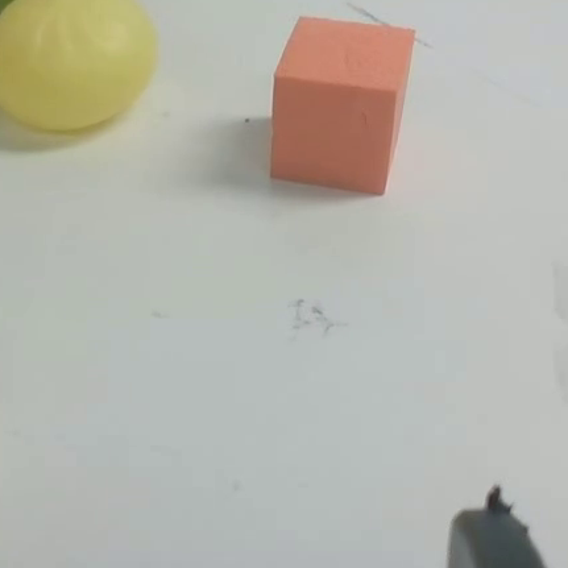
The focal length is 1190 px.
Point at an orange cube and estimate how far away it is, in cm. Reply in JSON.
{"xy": [343, 74], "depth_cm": 32.3}
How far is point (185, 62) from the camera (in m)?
0.40
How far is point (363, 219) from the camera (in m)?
0.34
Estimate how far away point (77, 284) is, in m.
0.32
